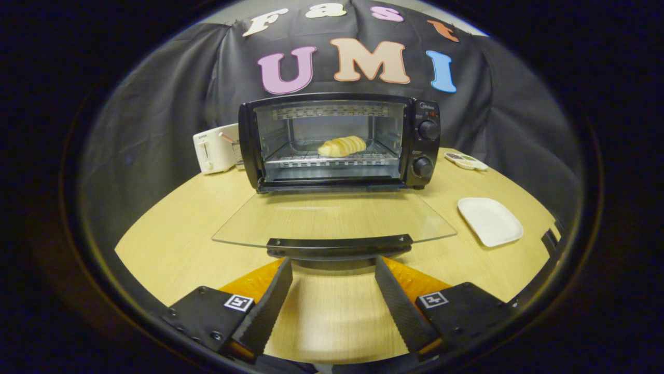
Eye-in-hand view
1. At which pixel can you see a pale ridged pastry, and how far away, in inches? Format: JSON
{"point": [342, 146], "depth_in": 11.3}
